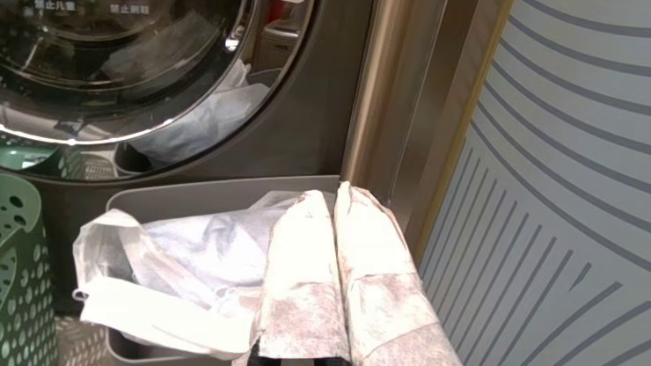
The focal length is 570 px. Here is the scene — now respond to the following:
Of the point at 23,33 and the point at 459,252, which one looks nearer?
the point at 459,252

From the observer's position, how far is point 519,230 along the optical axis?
0.27m

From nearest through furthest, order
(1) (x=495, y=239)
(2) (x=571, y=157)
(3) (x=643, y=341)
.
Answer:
(3) (x=643, y=341)
(2) (x=571, y=157)
(1) (x=495, y=239)

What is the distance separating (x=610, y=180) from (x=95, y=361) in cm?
80.8

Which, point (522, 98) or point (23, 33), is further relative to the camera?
point (23, 33)

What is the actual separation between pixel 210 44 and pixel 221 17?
3.4 cm

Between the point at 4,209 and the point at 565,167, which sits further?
the point at 4,209

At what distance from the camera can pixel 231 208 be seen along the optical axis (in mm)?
759

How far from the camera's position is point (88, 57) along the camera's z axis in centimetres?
62.2

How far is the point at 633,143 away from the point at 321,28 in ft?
1.56

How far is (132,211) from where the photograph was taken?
0.71 m

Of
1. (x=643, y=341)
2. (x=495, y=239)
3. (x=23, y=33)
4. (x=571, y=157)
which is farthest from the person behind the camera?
(x=23, y=33)

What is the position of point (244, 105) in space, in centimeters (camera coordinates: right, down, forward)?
(-10.0, -9.2, 68.2)

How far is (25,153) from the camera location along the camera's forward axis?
66.6 cm

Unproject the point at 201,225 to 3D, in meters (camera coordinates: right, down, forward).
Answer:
(-0.144, 0.048, 0.636)

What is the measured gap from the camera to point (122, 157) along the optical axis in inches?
27.29

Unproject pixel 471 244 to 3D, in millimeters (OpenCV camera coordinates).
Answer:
(78, 34, 314)

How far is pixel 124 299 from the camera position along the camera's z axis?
55.4 cm

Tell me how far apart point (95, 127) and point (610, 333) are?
608 mm

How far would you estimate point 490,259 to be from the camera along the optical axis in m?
0.29

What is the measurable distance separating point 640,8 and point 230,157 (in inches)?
22.21

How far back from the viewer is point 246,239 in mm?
627

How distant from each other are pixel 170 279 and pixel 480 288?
377 millimetres
